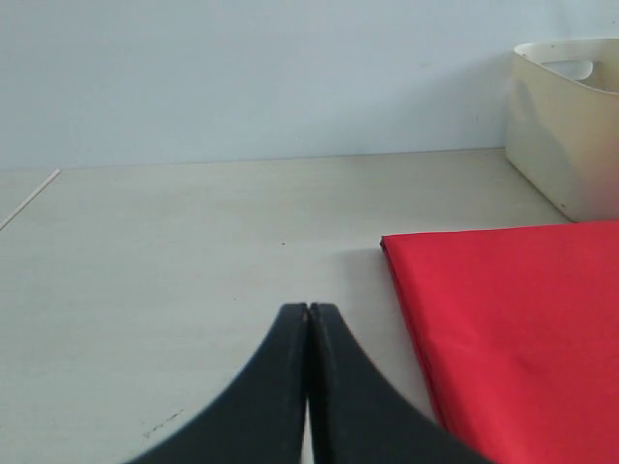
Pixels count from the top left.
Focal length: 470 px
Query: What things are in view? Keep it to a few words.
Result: Pale surface, red item, cream container, dark gripper
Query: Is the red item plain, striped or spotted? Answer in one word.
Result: Plain
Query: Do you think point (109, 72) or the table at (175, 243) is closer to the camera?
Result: Pretty sure it's the table at (175, 243).
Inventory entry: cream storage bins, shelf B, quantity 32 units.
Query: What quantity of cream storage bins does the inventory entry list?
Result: The entry lists 32 units.
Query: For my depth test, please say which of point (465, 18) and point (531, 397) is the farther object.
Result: Point (465, 18) is further away.
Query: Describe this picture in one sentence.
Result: A dark gripper points out over a pale, mostly bare surface, with a flat red item on the right and part of a cream container with a handle opening behind it.
